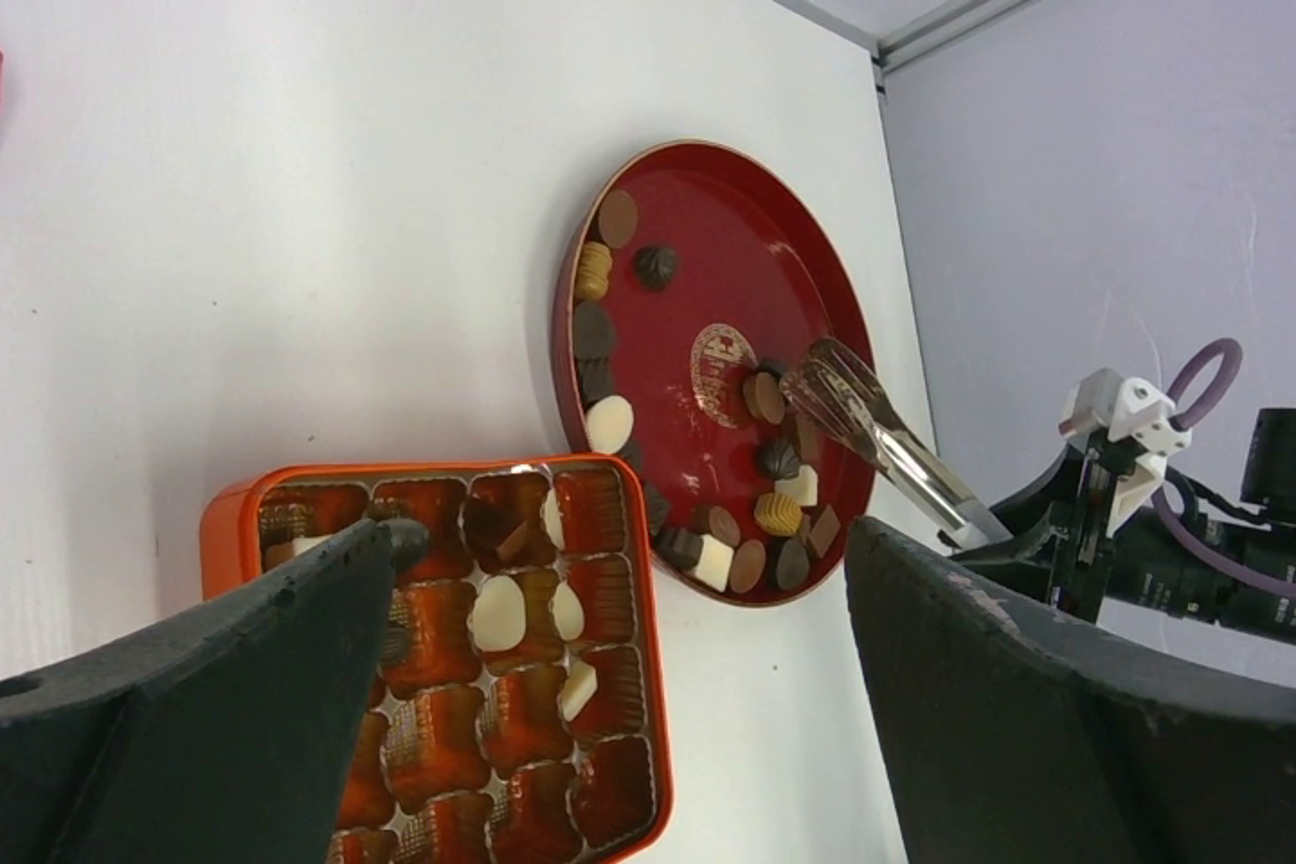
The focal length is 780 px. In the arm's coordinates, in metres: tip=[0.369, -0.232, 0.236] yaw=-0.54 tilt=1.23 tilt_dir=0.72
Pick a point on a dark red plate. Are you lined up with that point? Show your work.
Dark red plate: pixel (758, 296)
Going straight down, the gripper lands at: (258, 579)
Offset right in the picture ≈ 0.316 m
Offset up in the picture ≈ 0.208 m
Picture right, in the arm's axes = (cos(yaw), sin(yaw)) = (cos(-0.54), sin(-0.54)) = (0.858, -0.514)
Picture up, in the arm's axes = (-sin(yaw), cos(yaw)) = (0.514, 0.858)
Move = offset right × picture right + offset up × picture up = 0.316 × (0.858, -0.514) + 0.208 × (0.514, 0.858) = (0.378, 0.016) m
Target = tip + move = (0.369, -0.232) + (0.378, 0.016) = (0.747, -0.216) m
Length of the move = √(0.378² + 0.016²) = 0.378 m
Lined up (within 0.02 m)? 0.378 ≥ 0.02, so no
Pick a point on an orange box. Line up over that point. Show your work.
Orange box: pixel (483, 774)
Going straight down, the gripper lands at: (258, 579)
Offset right in the picture ≈ 0.085 m
Offset up in the picture ≈ -0.079 m
Picture right, in the arm's axes = (cos(yaw), sin(yaw)) = (cos(-0.54), sin(-0.54)) = (0.858, -0.514)
Picture up, in the arm's axes = (-sin(yaw), cos(yaw)) = (0.514, 0.858)
Move = offset right × picture right + offset up × picture up = 0.085 × (0.858, -0.514) + (-0.079) × (0.514, 0.858) = (0.032, -0.111) m
Target = tip + move = (0.369, -0.232) + (0.032, -0.111) = (0.401, -0.343) m
Length of the move = √(0.032² + (-0.111)²) = 0.116 m
Lined up already (within 0.02 m)? 0.116 ≥ 0.02, so no
